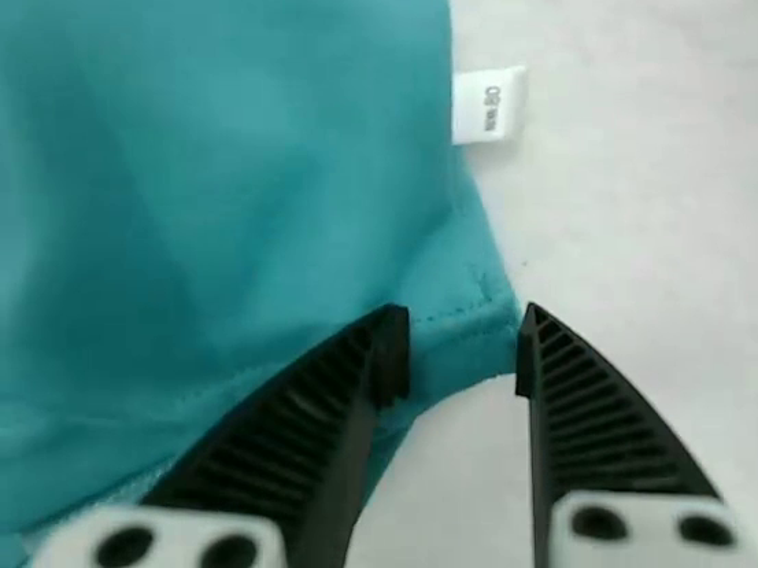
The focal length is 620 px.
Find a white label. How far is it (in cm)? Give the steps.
Location: (487, 109)
Edge pixels: (489, 70), (489, 142)
Size in pixels = 142 − 70 = 72 px
True size ≈ 1.4 cm
Distance = focal length × true size ÷ size in pixels = 620 × 1.4 ÷ 72 = 12.1 cm
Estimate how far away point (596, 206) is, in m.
0.132
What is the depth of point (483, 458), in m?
0.157
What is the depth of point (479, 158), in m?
0.129
